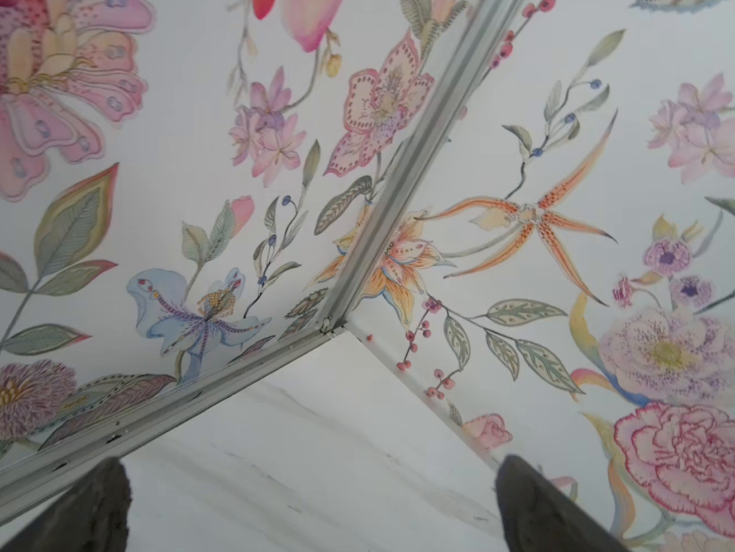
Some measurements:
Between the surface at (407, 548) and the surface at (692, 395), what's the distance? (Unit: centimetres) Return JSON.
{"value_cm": 34.4}

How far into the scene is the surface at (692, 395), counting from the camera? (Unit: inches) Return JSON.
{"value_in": 18.2}

